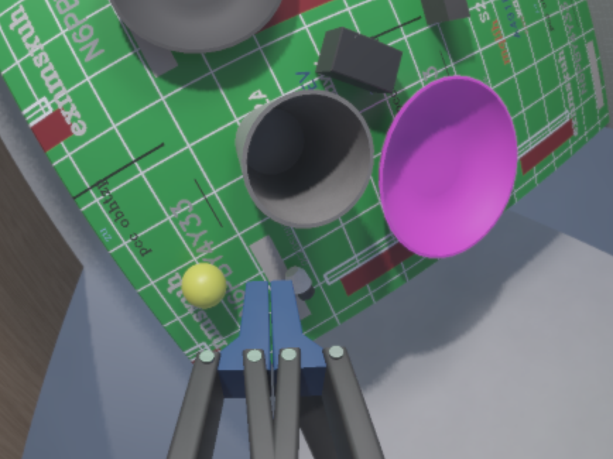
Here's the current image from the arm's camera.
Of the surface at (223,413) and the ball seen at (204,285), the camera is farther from the surface at (223,413).
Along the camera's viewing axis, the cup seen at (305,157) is 0.34 metres out.
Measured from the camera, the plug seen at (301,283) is 0.37 metres away.
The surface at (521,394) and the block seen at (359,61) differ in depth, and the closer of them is the block seen at (359,61).
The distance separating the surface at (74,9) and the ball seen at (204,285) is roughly 0.25 metres.
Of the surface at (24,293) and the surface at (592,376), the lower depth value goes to the surface at (592,376).
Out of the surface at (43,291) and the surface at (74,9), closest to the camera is the surface at (74,9).
